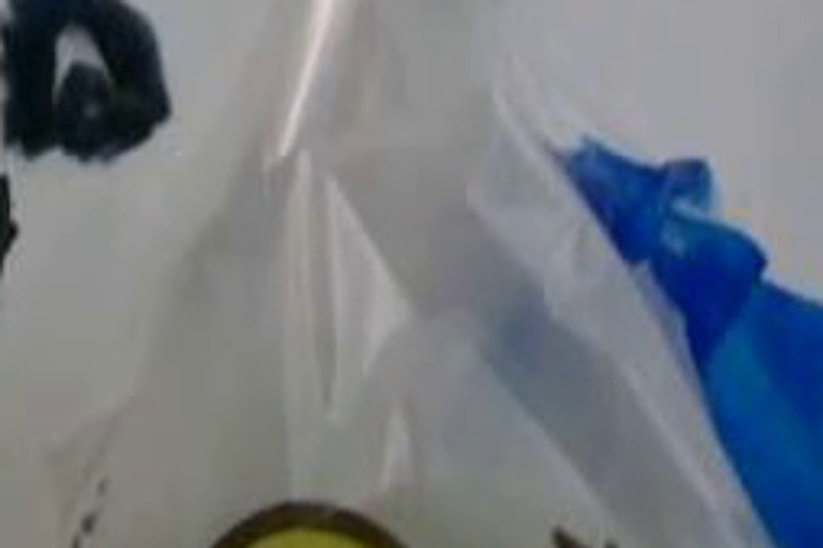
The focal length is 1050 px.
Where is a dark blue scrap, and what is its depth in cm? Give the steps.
Position in the image: (89, 111)
Edge pixels: (2, 73), (160, 57)
Span in the image = √((160 - 2)² + (73 - 57)²) = 159 px
True span ≈ 5.4 cm
Depth = focal length × true span / span in the image = 1050 × 5.4 / 159 = 35.7 cm
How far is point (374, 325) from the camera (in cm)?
28.8
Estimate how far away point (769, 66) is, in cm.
50.4
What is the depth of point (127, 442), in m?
0.397
